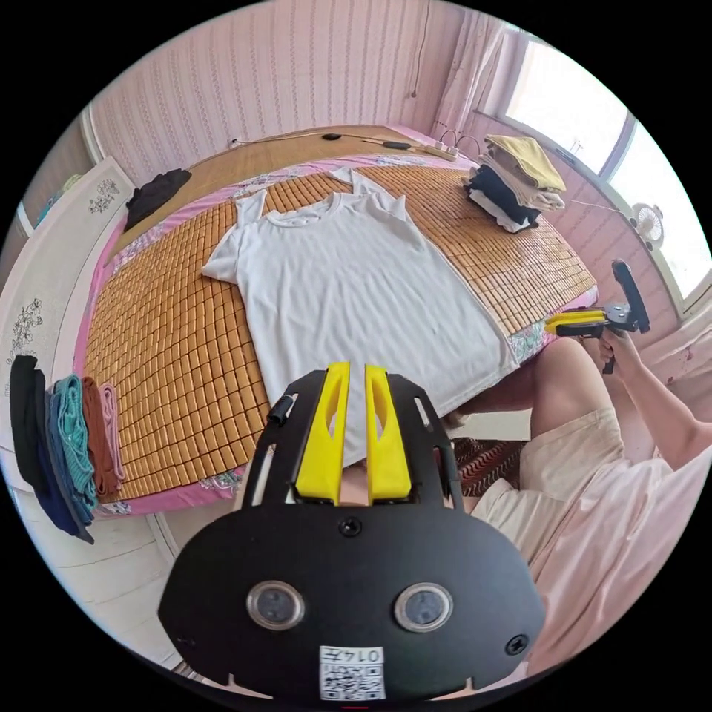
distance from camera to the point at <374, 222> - 0.50 m
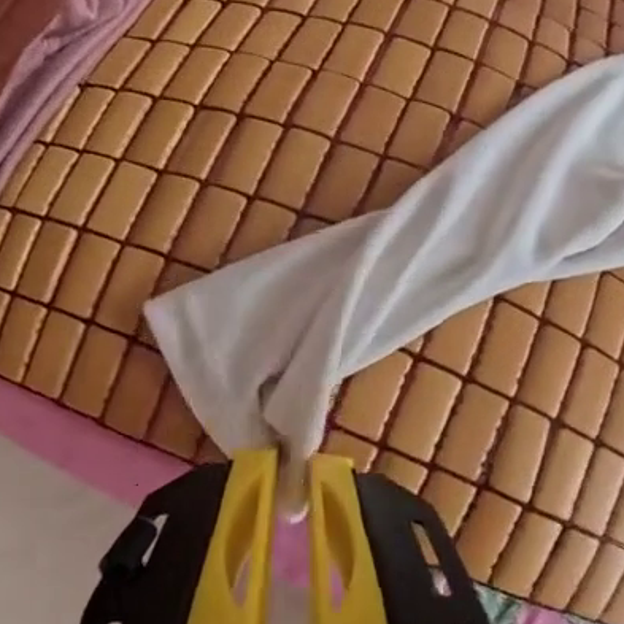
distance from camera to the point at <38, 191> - 0.22 m
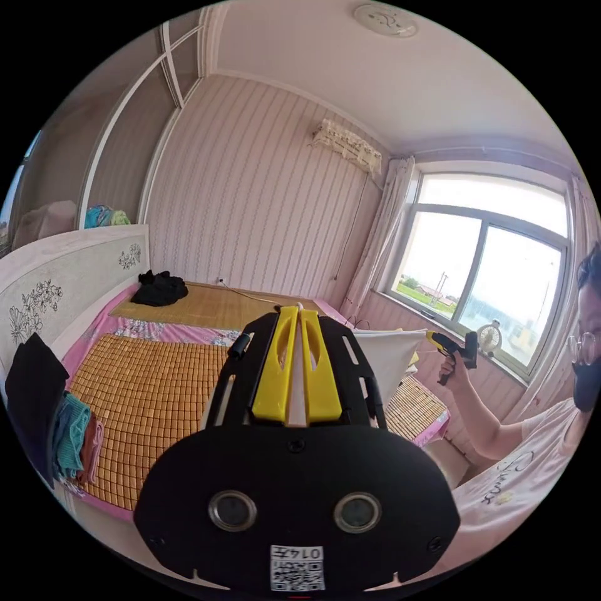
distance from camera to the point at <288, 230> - 2.02 m
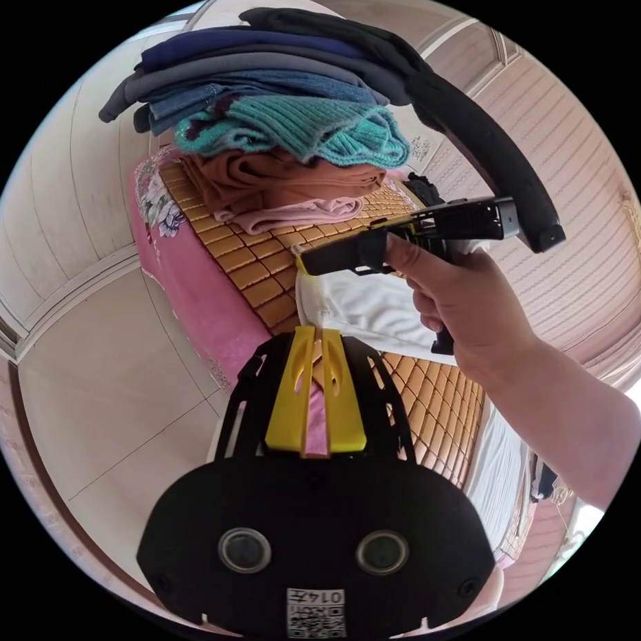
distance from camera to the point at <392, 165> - 0.22 m
